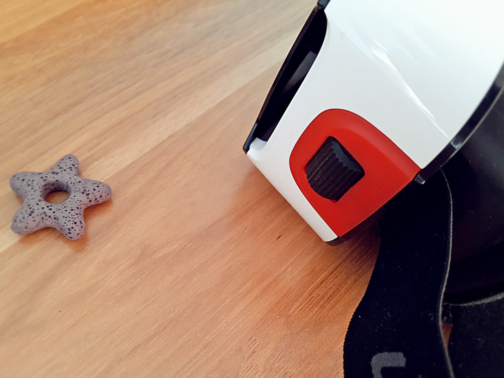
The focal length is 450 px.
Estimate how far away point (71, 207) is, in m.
0.198
